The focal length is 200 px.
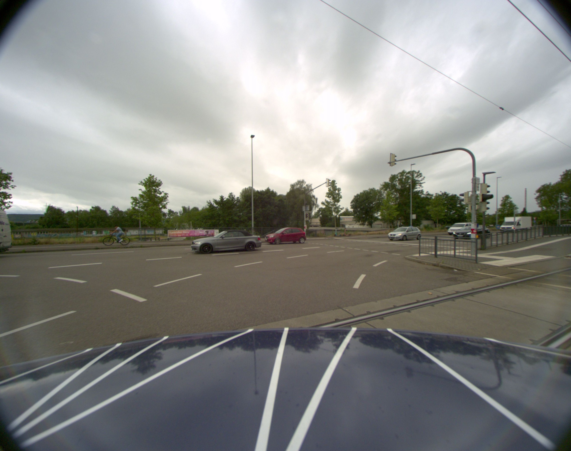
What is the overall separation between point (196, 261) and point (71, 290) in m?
4.49

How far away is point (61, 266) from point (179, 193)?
14916 mm

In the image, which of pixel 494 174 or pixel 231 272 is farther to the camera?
pixel 494 174

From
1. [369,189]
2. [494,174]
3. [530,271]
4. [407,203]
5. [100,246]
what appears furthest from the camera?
[369,189]

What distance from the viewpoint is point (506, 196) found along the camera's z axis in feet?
161

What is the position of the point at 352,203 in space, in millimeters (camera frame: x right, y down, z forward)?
(22354, -8160, 68113)

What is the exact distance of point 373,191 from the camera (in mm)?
63398

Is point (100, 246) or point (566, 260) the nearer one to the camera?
point (566, 260)

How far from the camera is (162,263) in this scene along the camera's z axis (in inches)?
370

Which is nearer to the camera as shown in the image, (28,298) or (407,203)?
(28,298)

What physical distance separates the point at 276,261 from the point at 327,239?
16.1 meters

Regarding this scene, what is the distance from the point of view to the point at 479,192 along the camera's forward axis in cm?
952

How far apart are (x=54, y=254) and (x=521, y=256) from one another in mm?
26809

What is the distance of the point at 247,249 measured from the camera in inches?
499

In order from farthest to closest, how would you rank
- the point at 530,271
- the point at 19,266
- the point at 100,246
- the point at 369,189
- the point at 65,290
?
the point at 369,189
the point at 100,246
the point at 19,266
the point at 530,271
the point at 65,290

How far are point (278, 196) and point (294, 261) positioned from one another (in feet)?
190

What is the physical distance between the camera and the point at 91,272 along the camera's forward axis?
7482 millimetres

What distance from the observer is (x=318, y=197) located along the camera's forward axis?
59355mm

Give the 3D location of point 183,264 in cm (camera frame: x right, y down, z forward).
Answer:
(-468, 166, 906)

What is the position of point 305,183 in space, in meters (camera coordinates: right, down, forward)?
(5.58, -13.00, 58.37)

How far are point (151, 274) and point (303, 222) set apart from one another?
48625mm

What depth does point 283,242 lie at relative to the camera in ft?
59.2

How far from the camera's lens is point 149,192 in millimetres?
19742
